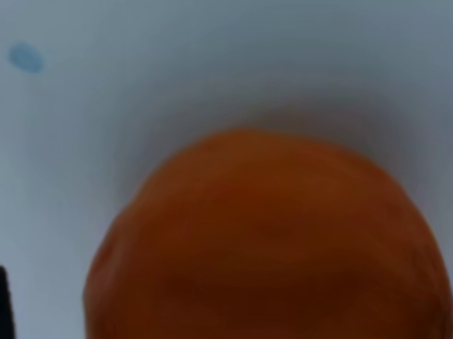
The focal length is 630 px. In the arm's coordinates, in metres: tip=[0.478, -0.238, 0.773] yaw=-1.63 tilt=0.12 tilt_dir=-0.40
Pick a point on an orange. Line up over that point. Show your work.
Orange: at (271, 263)
Spot straight below the gripper: (252, 293)
Gap right in the image ≈ 0.002 m
Gap up in the image ≈ 0.009 m
Image right, in the arm's axes = (cos(yaw), sin(yaw)) = (cos(-1.63), sin(-1.63)) = (-0.059, -0.998)
Image up, in the arm's axes = (-sin(yaw), cos(yaw)) = (0.998, -0.059)
Move = gap right × image right + gap up × image up = 0.002 × (-0.059, -0.998) + 0.009 × (0.998, -0.059) = (0.009, -0.003) m
New position = tip + move = (0.478, -0.238) + (0.009, -0.003) = (0.487, -0.241) m
Distance to move = √(0.009² + (-0.003)²) = 0.009 m
Lined up before moving (within 0.02 m)? 0.009 < 0.02, so yes
